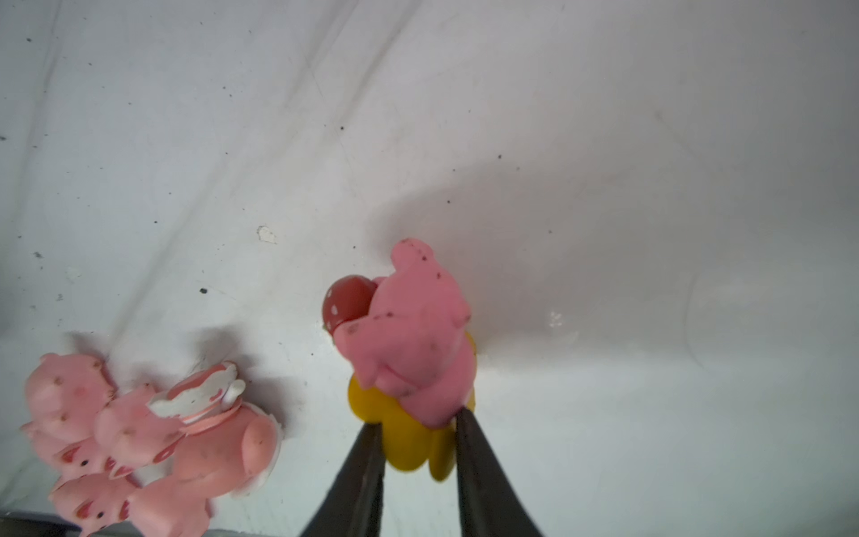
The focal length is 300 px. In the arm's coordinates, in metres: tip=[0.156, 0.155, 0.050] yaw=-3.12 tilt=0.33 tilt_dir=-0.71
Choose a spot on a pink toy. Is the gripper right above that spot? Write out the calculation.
Pink toy: pixel (407, 349)
Spot straight below the gripper: (415, 425)
Gap right in the image ≈ 0.001 m
Gap up in the image ≈ 0.031 m
Image right, in the arm's axes = (cos(yaw), sin(yaw)) = (cos(-3.12), sin(-3.12)) = (-1.000, -0.022)
Image up, in the arm's axes = (-sin(yaw), cos(yaw)) = (0.022, -1.000)
Move = gap right × image right + gap up × image up = 0.001 × (-1.000, -0.022) + 0.031 × (0.022, -1.000) = (0.000, -0.031) m
Goal = tip + move = (0.156, 0.155) + (0.000, -0.031) = (0.156, 0.124) m
Distance to move = √(0.000² + (-0.031)²) = 0.031 m
Lined up (within 0.02 m)? 0.031 ≥ 0.02, so no
